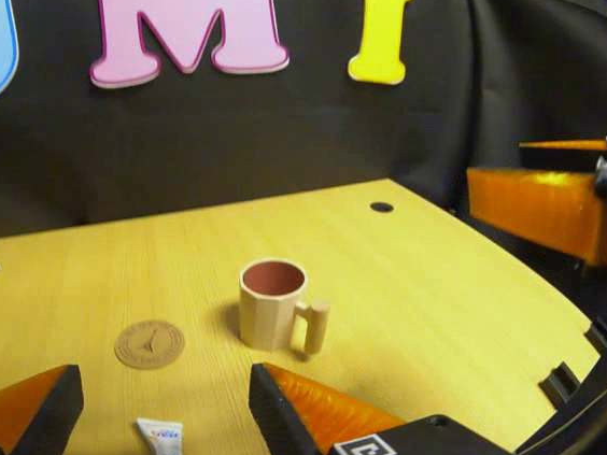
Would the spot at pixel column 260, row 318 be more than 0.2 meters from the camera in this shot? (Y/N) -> Y
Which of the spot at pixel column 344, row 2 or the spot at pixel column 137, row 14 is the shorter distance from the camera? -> spot at pixel column 137, row 14
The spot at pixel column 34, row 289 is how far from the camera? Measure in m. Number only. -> 0.412
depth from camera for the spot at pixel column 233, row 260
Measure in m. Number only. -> 0.555
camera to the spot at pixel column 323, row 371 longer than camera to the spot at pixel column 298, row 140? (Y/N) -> N
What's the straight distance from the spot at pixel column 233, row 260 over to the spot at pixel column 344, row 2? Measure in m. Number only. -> 0.599
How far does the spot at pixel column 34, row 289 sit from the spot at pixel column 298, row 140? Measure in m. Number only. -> 0.592
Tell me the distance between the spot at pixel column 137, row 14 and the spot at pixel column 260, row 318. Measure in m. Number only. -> 0.533
